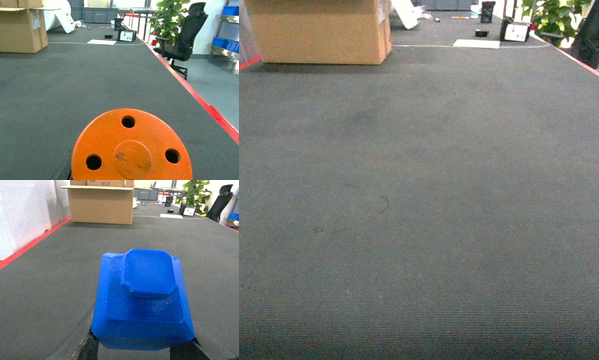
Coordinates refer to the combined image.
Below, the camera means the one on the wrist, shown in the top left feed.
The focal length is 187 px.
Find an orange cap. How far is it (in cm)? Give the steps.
Pixel: (132, 163)
Opposite edges: (71, 164), (190, 164)
Size in pixels = 190 − 71 = 119 px
Actual size ≈ 4.4 cm
Distance = focal length × actual size / size in pixels = 187 × 4.4 / 119 = 6.9 cm
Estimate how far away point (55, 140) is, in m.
0.444
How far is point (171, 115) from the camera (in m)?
0.564
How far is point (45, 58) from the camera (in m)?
1.059
